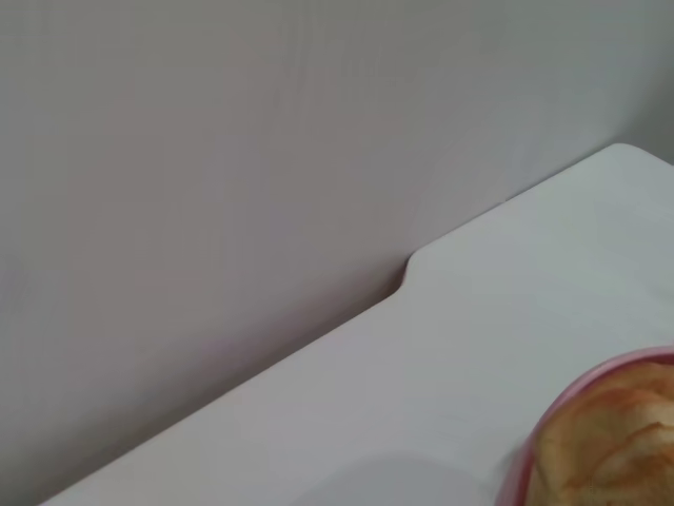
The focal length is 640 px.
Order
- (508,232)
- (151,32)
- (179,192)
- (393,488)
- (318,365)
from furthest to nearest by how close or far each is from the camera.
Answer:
(508,232)
(318,365)
(393,488)
(179,192)
(151,32)

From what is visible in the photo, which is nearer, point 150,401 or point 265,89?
point 265,89

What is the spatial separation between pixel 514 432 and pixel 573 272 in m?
0.188

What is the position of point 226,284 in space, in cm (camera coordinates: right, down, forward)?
(-5.9, 1.6, 36.5)

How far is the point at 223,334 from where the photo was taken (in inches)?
15.48

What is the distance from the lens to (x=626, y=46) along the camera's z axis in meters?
0.589

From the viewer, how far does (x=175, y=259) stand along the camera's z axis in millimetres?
322

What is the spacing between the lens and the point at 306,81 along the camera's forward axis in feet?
1.029

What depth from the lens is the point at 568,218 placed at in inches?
23.48

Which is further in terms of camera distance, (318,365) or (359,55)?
(318,365)

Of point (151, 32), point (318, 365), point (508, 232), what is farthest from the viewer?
point (508, 232)

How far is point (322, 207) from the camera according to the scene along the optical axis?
0.389 meters

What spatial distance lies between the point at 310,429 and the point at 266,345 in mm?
81

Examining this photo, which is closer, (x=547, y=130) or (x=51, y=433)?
(x=51, y=433)

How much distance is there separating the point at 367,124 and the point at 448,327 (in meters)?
0.167

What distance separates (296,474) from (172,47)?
22.9 centimetres

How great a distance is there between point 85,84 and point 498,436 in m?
0.303

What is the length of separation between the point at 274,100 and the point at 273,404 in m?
0.182

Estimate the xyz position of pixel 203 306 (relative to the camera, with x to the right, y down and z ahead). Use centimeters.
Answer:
(-7.1, 2.9, 36.2)

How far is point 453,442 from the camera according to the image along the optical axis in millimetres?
385

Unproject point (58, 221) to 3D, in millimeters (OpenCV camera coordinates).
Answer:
(-109, -14, 259)

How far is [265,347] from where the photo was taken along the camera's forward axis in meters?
0.439

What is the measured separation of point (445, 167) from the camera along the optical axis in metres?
0.475
